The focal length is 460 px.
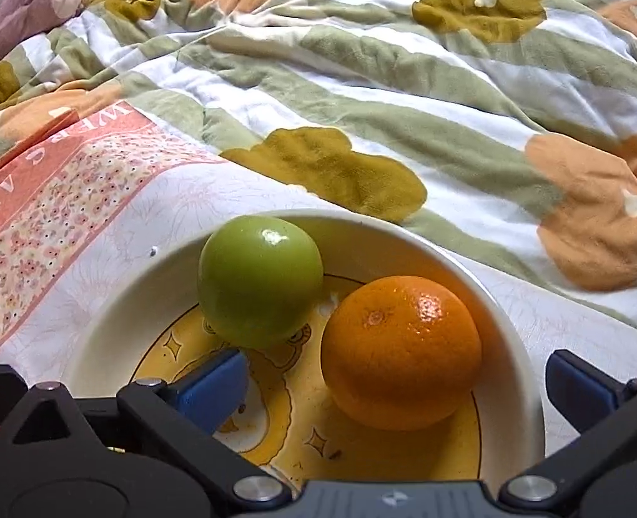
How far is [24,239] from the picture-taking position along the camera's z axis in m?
0.31

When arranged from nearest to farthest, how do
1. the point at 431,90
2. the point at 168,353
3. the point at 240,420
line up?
1. the point at 240,420
2. the point at 168,353
3. the point at 431,90

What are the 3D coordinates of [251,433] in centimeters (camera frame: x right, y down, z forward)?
(-3.0, 7.3, 18.7)

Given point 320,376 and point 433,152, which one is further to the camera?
point 433,152

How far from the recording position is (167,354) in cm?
21.7

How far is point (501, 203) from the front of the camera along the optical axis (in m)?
0.46

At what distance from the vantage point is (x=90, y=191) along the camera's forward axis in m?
0.32

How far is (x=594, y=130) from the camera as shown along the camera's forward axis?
0.50m

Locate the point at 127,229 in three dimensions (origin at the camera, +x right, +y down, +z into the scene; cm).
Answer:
(-12.7, -1.8, 28.9)

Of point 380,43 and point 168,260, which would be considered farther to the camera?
point 380,43

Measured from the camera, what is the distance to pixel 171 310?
0.22 meters

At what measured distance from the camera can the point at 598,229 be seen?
41.0 cm

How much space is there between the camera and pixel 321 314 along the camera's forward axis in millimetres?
215

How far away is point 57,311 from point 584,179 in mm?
500

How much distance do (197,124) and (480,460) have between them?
2.164 feet

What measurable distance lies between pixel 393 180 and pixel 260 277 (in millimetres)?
358

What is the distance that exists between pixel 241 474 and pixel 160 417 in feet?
0.08

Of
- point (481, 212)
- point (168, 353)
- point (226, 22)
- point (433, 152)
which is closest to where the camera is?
point (168, 353)

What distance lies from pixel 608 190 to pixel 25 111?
3.245 ft

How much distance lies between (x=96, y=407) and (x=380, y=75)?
2.150ft

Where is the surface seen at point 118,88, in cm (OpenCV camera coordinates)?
(-40.7, -32.8, 82.2)

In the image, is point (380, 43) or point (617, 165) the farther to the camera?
point (380, 43)

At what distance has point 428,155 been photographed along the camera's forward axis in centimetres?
52.2
